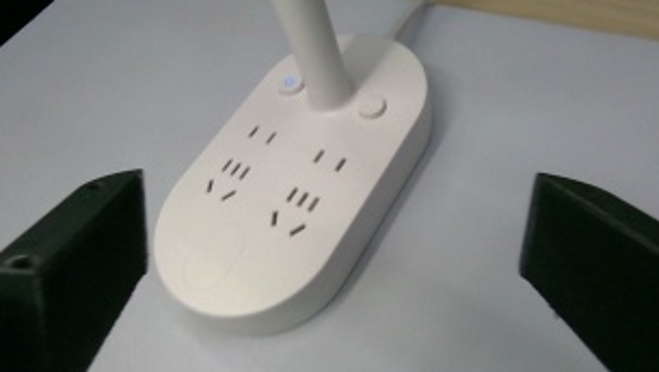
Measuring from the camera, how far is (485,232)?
22.3 cm

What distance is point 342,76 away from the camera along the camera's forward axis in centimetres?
23.5

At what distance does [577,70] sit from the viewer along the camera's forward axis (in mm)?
259

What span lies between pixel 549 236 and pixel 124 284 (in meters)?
0.08

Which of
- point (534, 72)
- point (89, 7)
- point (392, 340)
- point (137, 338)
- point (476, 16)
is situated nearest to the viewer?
point (392, 340)

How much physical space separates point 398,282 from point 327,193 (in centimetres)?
5.1

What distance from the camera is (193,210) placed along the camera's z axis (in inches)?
9.15

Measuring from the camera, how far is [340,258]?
21.1 centimetres

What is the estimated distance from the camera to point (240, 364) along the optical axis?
0.711 feet

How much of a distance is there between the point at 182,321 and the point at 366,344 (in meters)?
0.09

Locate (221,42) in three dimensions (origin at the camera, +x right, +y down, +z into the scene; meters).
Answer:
(-0.084, -0.112, 0.354)

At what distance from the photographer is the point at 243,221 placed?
0.22m

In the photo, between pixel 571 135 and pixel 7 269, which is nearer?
pixel 7 269

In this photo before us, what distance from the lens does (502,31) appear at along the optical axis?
289mm

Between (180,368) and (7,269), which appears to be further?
(180,368)

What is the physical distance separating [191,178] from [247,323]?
84mm

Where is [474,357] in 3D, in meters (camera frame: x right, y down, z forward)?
(0.057, 0.068, 0.196)

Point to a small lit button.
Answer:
(294, 81)
